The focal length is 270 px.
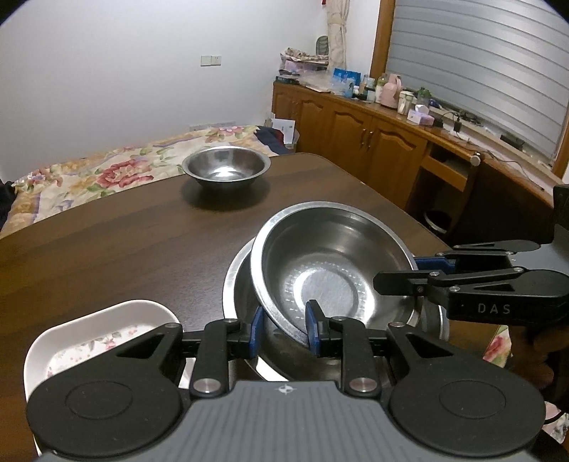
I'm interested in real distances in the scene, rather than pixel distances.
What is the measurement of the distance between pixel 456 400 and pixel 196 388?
0.214ft

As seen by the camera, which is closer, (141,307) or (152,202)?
(141,307)

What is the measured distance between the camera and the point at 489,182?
1.832 feet

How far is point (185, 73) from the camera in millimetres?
1629

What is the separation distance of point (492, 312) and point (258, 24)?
245.1cm

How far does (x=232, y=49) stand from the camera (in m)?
1.683

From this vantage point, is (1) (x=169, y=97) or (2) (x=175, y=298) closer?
(2) (x=175, y=298)

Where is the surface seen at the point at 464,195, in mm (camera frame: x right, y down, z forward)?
(534, -154, 666)

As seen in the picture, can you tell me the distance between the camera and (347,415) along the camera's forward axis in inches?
1.94

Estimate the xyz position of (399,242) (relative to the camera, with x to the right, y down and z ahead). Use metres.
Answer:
(0.094, -0.003, 0.211)

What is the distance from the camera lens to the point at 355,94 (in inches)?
62.35

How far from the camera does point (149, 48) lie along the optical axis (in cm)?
133.8

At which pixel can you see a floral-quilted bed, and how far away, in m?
(106, 174), 0.950 m

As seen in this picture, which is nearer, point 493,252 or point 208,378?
point 208,378

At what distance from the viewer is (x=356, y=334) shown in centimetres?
9.3

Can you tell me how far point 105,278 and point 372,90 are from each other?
195.6 centimetres

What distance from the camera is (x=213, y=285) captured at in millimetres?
254

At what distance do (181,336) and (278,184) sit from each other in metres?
0.353
